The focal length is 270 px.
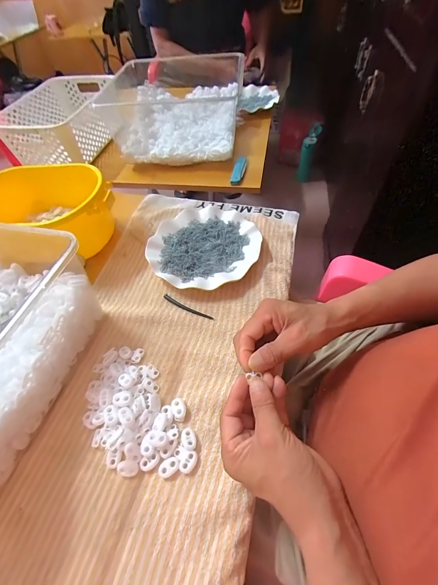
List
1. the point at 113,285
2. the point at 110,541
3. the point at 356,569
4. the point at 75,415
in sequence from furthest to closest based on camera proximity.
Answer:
the point at 113,285, the point at 75,415, the point at 110,541, the point at 356,569

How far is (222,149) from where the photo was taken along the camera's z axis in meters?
0.599

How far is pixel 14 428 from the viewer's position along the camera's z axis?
27.3cm

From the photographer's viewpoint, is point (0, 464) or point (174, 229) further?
point (174, 229)

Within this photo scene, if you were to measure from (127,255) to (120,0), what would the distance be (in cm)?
196.0

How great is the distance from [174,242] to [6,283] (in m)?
0.241

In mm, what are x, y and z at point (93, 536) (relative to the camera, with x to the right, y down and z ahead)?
(-120, 234, 257)

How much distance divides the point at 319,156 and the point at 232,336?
4.517 feet

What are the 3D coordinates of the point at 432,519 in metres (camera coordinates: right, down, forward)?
(0.149, 0.159, 0.188)

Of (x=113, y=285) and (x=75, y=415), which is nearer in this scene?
(x=75, y=415)

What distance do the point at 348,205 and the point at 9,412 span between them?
1.222 meters

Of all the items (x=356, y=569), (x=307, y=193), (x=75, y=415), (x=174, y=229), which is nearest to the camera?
(x=356, y=569)

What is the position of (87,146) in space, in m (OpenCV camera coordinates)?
(-0.321, -0.356, 0.655)

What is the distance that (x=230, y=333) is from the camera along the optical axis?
0.371m

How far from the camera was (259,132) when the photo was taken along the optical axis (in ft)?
2.475

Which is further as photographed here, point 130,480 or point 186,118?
point 186,118

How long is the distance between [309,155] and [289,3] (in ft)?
2.359

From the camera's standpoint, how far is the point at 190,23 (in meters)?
1.029

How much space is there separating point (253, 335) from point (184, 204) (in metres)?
0.354

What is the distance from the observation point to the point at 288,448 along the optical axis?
0.226 meters

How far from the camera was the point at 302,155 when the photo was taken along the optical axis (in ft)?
4.490

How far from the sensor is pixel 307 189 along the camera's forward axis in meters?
1.516

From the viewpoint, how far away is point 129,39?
1567 mm
